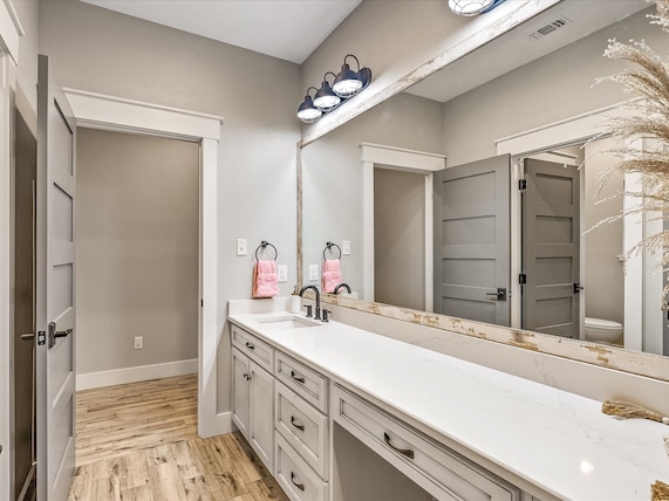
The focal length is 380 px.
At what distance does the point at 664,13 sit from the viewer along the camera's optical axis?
0.77 meters

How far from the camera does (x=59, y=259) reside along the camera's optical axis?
159 cm

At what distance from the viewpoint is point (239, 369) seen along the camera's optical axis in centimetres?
246

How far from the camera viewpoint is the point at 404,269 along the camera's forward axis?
2.03 m

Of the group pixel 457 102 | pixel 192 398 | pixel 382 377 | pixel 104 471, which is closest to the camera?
pixel 382 377

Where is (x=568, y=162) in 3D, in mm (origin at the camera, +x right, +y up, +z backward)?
(763, 289, -1278)

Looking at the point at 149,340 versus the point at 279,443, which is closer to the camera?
the point at 279,443

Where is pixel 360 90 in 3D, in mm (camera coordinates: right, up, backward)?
(152, 956, -2286)

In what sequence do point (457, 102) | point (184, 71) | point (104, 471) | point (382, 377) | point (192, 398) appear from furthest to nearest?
1. point (192, 398)
2. point (184, 71)
3. point (104, 471)
4. point (457, 102)
5. point (382, 377)

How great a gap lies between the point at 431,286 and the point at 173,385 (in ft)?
9.12

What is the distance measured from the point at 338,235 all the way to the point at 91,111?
5.51 ft

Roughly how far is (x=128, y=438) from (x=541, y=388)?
2.51m

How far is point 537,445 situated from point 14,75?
2210 mm

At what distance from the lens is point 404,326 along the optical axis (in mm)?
1914

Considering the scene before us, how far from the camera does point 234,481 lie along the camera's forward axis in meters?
2.05

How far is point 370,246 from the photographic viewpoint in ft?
7.55

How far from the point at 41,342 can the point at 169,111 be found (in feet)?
5.48

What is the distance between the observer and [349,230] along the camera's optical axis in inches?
97.1

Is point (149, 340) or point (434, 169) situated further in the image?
point (149, 340)

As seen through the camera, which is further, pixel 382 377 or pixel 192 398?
pixel 192 398

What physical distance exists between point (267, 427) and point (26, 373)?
1213mm

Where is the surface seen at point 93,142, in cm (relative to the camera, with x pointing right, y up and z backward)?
(-221, 99, -340)

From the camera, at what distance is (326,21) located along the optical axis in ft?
8.04
